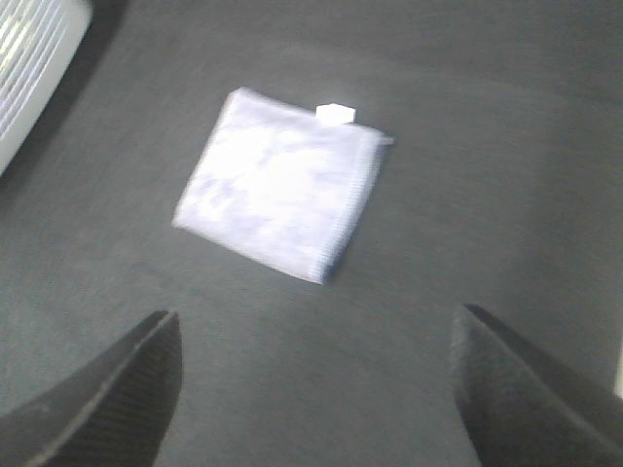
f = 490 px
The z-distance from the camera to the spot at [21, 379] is 0.466 m.
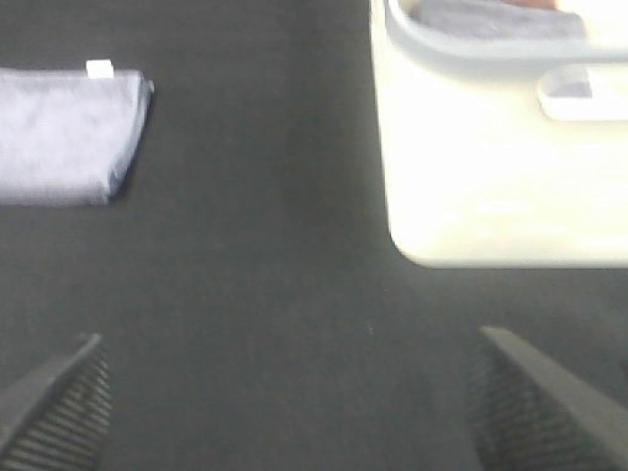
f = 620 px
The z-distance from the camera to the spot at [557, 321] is 0.452 m.
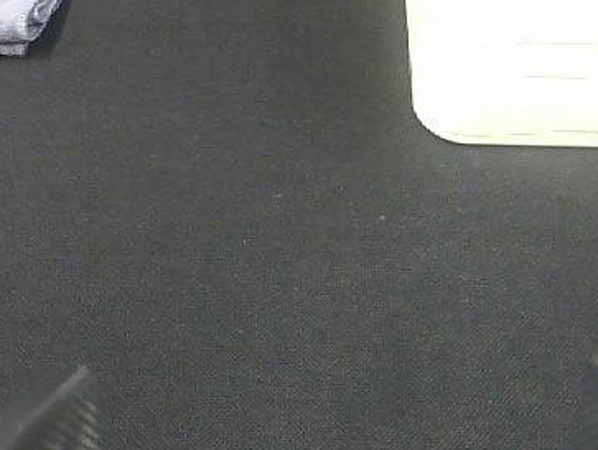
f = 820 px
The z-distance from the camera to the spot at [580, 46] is 0.403 m.
